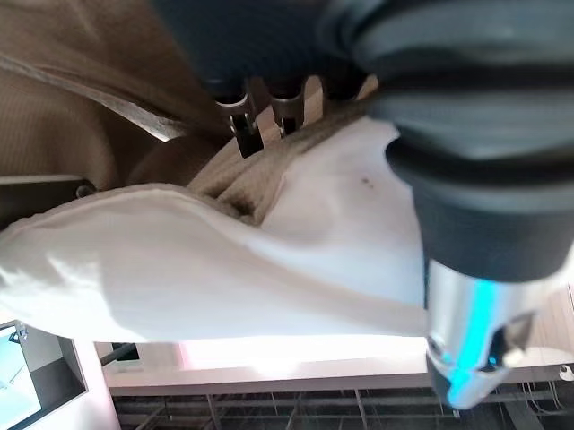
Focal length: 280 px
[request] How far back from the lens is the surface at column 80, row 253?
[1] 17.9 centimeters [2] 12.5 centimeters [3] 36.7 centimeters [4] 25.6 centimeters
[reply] [2] 12.5 centimeters
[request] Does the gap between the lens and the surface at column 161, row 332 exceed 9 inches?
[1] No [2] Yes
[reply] [1] No
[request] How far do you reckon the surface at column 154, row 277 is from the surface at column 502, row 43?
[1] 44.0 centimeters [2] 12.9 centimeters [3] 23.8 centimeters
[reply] [2] 12.9 centimeters
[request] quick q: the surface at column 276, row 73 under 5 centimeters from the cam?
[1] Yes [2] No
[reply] [2] No
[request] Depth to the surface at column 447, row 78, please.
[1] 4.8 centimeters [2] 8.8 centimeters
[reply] [1] 4.8 centimeters
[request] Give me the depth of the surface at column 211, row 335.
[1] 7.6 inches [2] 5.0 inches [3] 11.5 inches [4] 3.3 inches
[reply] [2] 5.0 inches
